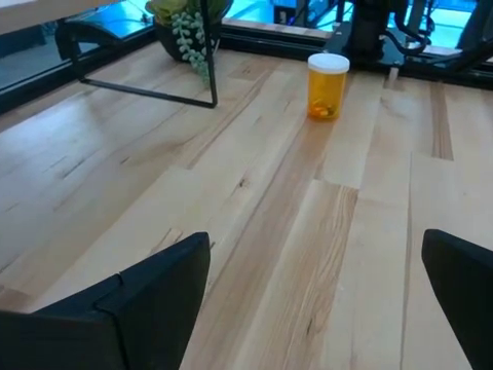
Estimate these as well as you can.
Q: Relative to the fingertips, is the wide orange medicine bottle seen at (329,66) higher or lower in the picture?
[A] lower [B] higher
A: [B]
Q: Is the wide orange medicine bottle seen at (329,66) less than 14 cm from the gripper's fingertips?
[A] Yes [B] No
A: [B]
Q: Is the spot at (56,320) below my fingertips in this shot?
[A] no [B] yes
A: [B]
